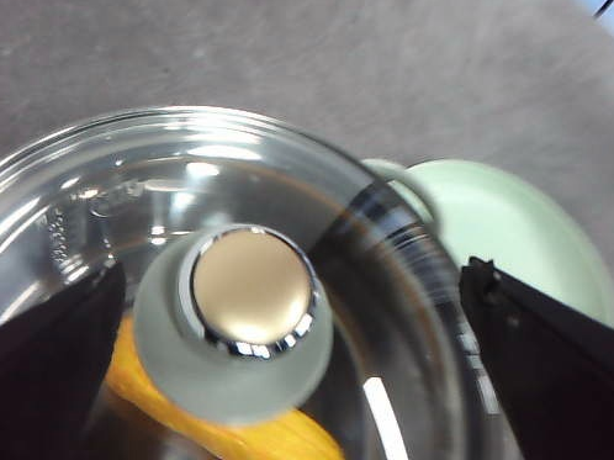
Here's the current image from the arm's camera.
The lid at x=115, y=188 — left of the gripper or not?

yes

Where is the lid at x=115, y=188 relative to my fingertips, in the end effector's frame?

left by 8.9 cm, down by 3.7 cm and forward by 14.2 cm

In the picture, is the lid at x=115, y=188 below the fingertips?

no

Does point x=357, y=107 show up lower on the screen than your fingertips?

no

